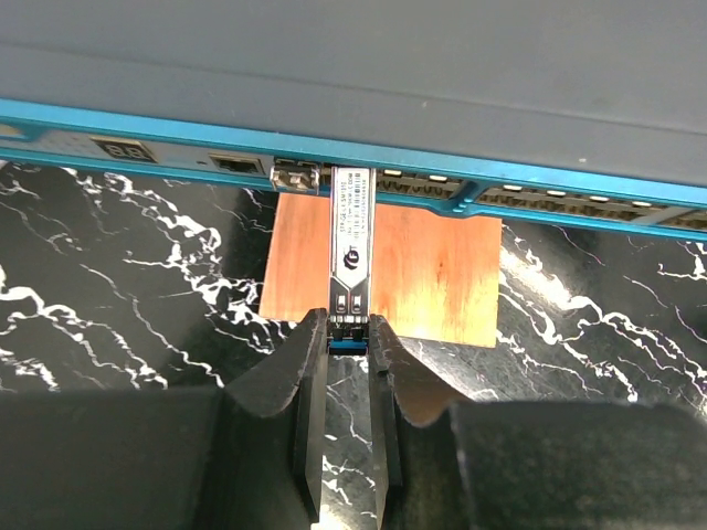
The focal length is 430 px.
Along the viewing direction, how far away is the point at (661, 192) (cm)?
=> 12.1
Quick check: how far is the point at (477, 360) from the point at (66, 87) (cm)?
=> 37.9
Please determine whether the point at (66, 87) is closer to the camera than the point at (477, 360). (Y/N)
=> Y
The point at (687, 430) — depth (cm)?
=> 3.3
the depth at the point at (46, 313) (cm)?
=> 39.0
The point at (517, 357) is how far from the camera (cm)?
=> 41.4
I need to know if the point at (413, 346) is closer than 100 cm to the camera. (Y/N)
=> Y
